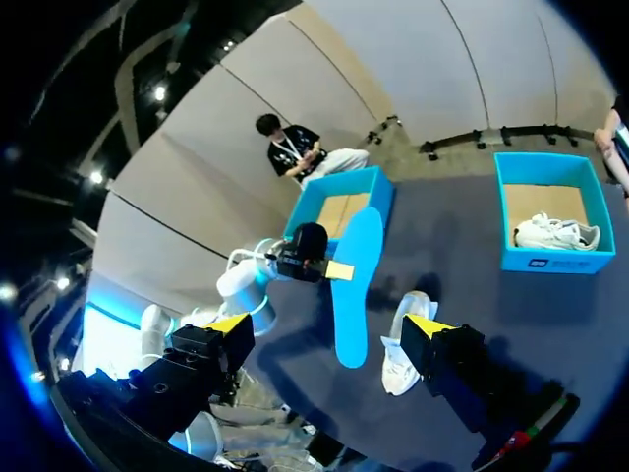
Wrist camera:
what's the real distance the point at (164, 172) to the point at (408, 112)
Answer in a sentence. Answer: The actual distance between the point at (164, 172) and the point at (408, 112) is close to 2.06 m.
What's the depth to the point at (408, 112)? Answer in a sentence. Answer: The range from the camera to the point at (408, 112) is 1.40 m.
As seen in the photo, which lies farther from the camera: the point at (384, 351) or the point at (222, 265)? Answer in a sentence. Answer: Of the point at (384, 351) and the point at (222, 265), the one with the larger depth is the point at (222, 265).
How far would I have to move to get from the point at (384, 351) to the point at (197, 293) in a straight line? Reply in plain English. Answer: Straight-line distance, the point at (384, 351) to the point at (197, 293): 1.71 m.
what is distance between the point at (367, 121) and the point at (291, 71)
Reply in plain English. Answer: Straight-line distance, the point at (367, 121) to the point at (291, 71): 1.08 m.
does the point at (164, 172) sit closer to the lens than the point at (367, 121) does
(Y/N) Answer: Y
